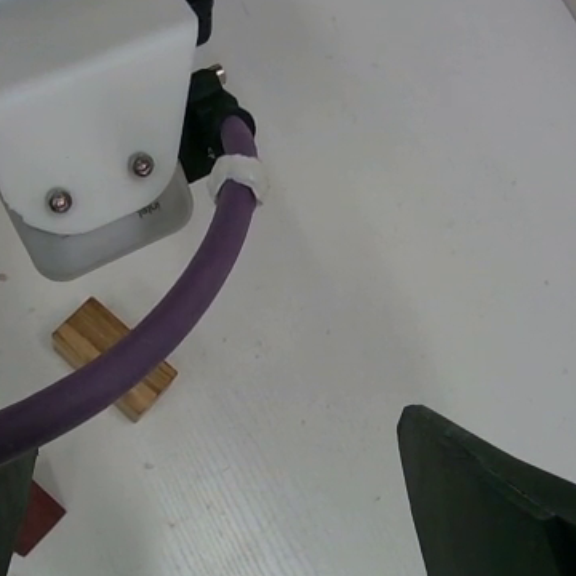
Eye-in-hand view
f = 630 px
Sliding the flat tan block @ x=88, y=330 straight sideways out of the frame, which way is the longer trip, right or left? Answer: Right
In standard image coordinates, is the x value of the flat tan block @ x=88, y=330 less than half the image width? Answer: Yes
